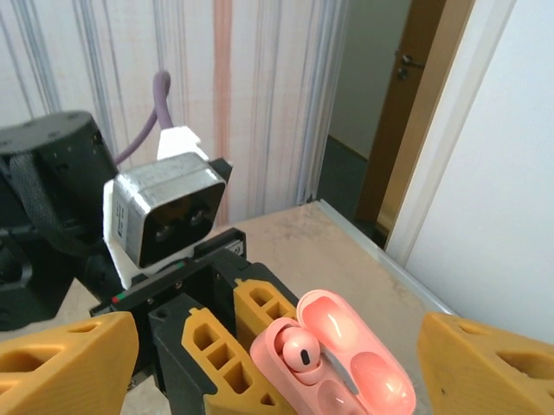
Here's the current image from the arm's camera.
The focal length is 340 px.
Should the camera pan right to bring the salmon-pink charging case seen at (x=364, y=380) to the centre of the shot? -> Yes
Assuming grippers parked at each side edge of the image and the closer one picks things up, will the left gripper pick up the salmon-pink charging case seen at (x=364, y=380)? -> No
